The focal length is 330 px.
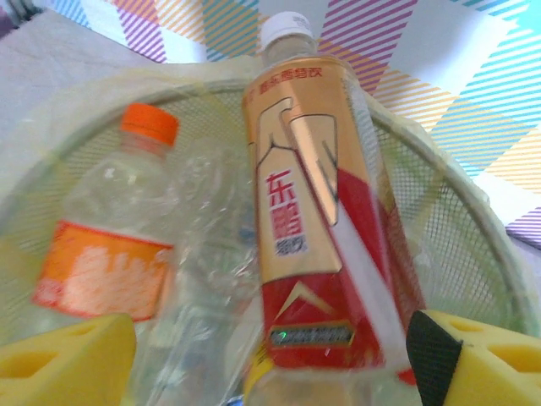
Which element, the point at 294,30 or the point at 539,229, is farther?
the point at 539,229

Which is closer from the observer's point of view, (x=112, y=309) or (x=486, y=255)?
(x=112, y=309)

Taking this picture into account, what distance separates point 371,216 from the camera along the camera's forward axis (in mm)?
136

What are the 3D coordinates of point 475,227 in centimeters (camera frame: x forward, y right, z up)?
(18.1, 11.5, -1.3)

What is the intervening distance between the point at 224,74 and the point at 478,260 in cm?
18.6

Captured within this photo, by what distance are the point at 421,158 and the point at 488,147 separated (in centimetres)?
28.8

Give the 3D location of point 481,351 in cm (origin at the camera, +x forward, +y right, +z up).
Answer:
(6.6, 4.3, -3.0)

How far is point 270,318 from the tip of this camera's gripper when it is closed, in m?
0.05

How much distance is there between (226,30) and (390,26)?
227 millimetres

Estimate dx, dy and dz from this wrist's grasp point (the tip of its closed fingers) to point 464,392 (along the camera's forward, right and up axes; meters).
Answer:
(-0.024, 0.040, -0.004)

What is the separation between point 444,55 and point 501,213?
0.27m

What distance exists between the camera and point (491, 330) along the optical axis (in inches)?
2.99

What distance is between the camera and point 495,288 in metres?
0.18

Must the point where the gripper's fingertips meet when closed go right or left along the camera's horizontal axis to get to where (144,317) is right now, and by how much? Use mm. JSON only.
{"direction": "left", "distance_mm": 64}

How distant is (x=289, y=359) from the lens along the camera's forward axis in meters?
0.13

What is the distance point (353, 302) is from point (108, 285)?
11.3cm

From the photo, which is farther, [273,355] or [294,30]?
[294,30]

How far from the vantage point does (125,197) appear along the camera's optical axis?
0.17 m

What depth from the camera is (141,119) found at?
180 mm

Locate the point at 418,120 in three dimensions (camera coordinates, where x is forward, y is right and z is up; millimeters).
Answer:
(428, 196, 108)

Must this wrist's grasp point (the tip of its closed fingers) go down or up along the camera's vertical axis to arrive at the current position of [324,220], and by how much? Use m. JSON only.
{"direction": "up", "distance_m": 0.029}

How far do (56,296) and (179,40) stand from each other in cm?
48.5

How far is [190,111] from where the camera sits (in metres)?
0.20

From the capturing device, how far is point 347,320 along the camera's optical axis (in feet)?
0.40

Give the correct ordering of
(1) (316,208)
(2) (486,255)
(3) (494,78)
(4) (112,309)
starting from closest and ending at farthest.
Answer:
1. (1) (316,208)
2. (4) (112,309)
3. (2) (486,255)
4. (3) (494,78)

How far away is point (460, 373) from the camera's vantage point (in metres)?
0.07

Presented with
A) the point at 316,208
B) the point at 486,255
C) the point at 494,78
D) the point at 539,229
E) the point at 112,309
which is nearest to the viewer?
the point at 316,208
